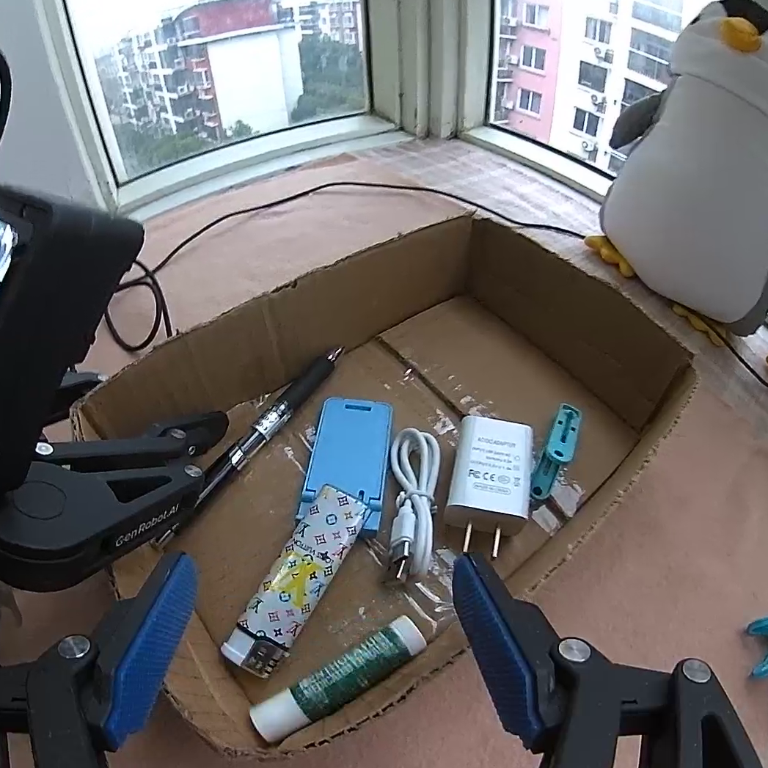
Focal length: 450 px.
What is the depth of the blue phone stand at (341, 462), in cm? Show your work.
True span ~ 3.7 cm
Edge pixels: (310, 456), (386, 473)
Span in pixels = sqrt((386 - 310)**2 + (473 - 456)**2) = 78 px
Depth = focal length * true span / span in pixels = 450 * 3.7 / 78 = 21.3 cm
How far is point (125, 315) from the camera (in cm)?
31.6
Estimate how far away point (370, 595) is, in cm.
18.1
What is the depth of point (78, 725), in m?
0.053
